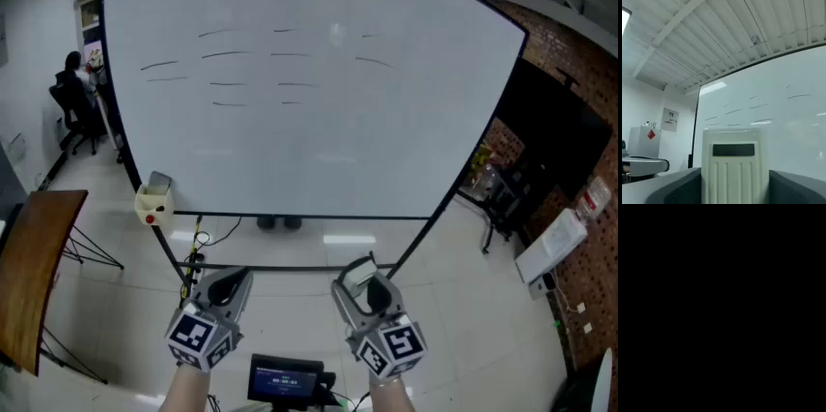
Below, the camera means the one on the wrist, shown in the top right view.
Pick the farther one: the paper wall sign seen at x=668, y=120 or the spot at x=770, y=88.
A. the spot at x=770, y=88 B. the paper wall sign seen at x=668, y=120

B. the paper wall sign seen at x=668, y=120

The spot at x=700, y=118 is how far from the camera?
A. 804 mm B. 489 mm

A. 804 mm

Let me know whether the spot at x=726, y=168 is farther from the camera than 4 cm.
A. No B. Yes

B. Yes

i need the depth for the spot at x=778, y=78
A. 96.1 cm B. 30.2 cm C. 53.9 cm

C. 53.9 cm

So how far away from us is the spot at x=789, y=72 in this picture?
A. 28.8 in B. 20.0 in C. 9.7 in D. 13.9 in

B. 20.0 in

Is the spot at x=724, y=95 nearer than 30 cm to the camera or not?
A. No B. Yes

A. No

